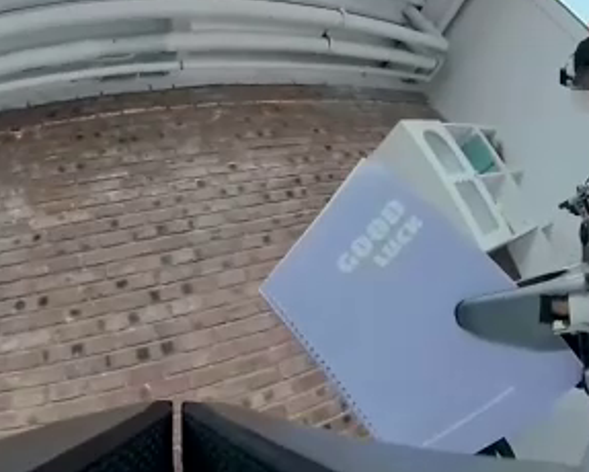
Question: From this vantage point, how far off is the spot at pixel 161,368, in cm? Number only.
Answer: 83.0

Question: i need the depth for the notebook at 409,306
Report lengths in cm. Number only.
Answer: 28.0

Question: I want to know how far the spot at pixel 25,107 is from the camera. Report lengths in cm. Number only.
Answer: 102.9

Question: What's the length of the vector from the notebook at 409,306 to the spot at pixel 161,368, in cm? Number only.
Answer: 81.6

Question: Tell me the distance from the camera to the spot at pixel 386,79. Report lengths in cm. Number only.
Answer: 241.8

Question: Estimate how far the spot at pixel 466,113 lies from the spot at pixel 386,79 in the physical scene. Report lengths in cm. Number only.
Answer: 66.6

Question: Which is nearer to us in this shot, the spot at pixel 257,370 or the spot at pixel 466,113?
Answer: spot at pixel 257,370

